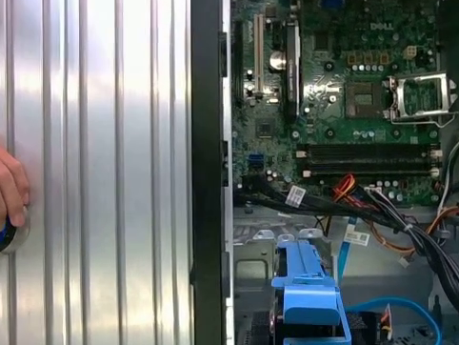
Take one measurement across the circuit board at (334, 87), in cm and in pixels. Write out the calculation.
Real size ≈ 19.6 cm
Endpoints: (334, 8), (336, 182)
Apparent size = √((336 - 334)² + (182 - 8)²) = 174 px
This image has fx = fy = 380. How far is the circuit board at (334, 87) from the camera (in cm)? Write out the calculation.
Distance = focal length · real size / apparent size = 380 · 19.6 / 174 = 42.8 cm
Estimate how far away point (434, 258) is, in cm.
34.4
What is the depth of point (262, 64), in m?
0.405
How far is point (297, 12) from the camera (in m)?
0.375
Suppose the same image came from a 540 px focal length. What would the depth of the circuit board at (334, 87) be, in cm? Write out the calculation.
Distance = focal length · real size / apparent size = 540 · 19.6 / 174 = 60.8 cm
